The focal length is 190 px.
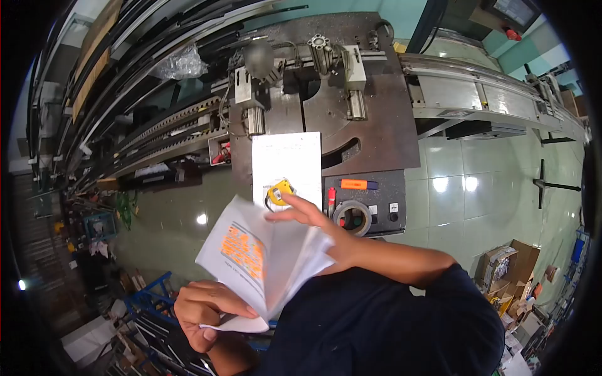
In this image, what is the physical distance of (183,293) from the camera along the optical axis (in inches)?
7.39

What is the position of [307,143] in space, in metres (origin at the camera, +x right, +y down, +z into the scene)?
(0.014, -0.130, 0.543)

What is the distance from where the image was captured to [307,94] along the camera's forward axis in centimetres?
65.6

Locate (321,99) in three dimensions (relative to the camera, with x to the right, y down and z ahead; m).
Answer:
(0.058, -0.270, 0.534)

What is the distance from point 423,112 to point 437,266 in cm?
49.8

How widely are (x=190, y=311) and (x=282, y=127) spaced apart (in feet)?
1.71

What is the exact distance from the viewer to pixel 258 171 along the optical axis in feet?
1.87

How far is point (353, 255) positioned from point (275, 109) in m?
0.47

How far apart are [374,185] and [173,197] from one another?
6.850 feet

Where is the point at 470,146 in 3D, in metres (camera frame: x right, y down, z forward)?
(1.455, -0.374, 1.169)

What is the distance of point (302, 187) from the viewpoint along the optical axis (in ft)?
1.84

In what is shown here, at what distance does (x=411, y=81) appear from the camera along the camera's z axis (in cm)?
55.2

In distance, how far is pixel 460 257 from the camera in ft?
4.25

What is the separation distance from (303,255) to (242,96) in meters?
0.46

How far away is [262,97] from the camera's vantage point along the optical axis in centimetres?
56.2

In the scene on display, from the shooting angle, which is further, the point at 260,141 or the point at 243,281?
the point at 260,141

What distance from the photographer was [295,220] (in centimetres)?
30.4

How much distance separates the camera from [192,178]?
5.572 feet

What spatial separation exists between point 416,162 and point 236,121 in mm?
580
